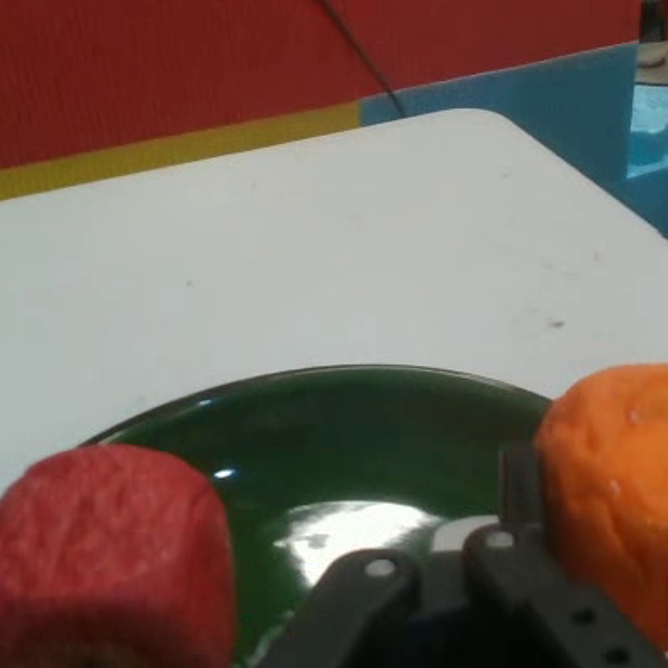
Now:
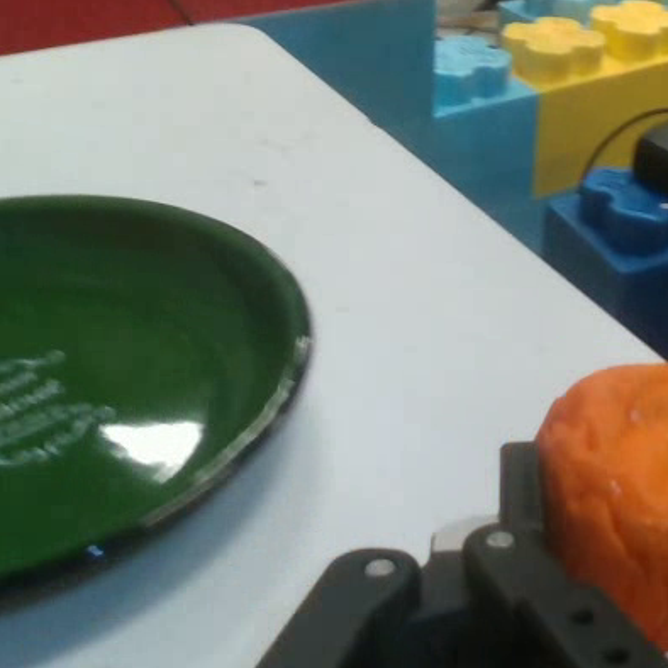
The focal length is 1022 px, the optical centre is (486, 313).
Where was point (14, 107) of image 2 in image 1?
[257, 221]
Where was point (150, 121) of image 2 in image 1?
[410, 238]
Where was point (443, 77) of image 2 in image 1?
[635, 134]
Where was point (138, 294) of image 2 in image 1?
[463, 496]
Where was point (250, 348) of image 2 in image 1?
hidden
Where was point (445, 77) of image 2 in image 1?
[636, 134]
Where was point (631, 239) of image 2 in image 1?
out of view
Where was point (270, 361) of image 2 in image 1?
out of view
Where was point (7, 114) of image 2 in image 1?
[251, 230]
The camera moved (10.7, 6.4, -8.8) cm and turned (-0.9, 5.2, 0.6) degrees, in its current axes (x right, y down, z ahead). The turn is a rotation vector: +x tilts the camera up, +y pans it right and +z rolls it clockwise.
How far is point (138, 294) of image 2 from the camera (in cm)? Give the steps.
In image 1: (463, 496)
Lens distortion: small
With the camera's turn undone = (463, 496) rotated by (0.9, -5.2, -0.6) degrees = (372, 481)
Parallax in x = 372 - 138 = 234 px
Pixels from centre = 372 - 486 = -114 px
Depth = (focal length · move right - pixels from centre · move ahead) / parallax = (1022 · 10.7 - (-114) · (-8.8)) / 234 = (10935.4 - 1003.2) / 234 = 9932.2 / 234 = 42.4 cm
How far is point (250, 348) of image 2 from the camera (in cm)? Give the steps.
In image 1: hidden, so can't triangulate
Estimated depth ≈ 39.5 cm
